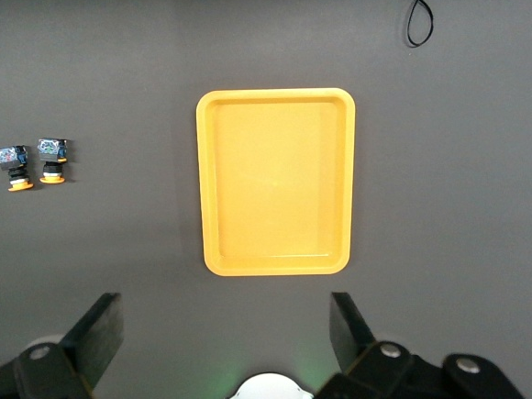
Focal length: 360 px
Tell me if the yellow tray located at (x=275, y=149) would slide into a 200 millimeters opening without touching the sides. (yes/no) No.
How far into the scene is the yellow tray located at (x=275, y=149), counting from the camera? Maybe 632 millimeters.
